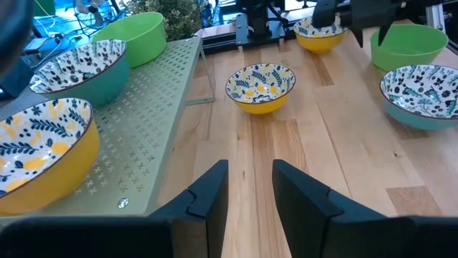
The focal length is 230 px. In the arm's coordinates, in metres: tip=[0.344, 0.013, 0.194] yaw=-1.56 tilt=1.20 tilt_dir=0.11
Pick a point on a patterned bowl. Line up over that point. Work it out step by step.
Patterned bowl: pixel (96, 82)
Where the gripper would land: below the image
Gap right in the image ≈ -0.166 m
Gap up in the image ≈ 0.158 m
Image right, in the arm's axes = (cos(yaw), sin(yaw)) = (cos(-1.56), sin(-1.56)) = (0.011, -1.000)
Image up, in the arm's axes = (-sin(yaw), cos(yaw)) = (1.000, 0.011)
Move = gap right * image right + gap up * image up = -0.166 * (0.011, -1.000) + 0.158 * (1.000, 0.011) = (0.156, 0.168) m
Goal = tip + move = (0.344, 0.013) + (0.156, 0.168) = (0.500, 0.181) m
Length of the move = sqrt(0.156^2 + 0.168^2) = 0.229 m
Lined up before moving (within 0.02 m)? 0.229 >= 0.02, so no
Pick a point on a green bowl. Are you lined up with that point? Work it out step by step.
Green bowl: pixel (126, 28)
Where the gripper would land: below the image
Gap right in the image ≈ -0.195 m
Gap up in the image ≈ 0.341 m
Image right, in the arm's axes = (cos(yaw), sin(yaw)) = (cos(-1.56), sin(-1.56)) = (0.011, -1.000)
Image up, in the arm's axes = (-sin(yaw), cos(yaw)) = (1.000, 0.011)
Move = gap right * image right + gap up * image up = -0.195 * (0.011, -1.000) + 0.341 * (1.000, 0.011) = (0.339, 0.199) m
Goal = tip + move = (0.344, 0.013) + (0.339, 0.199) = (0.683, 0.212) m
Length of the move = sqrt(0.339^2 + 0.199^2) = 0.393 m
Lined up (within 0.02 m)? 0.393 >= 0.02, so no
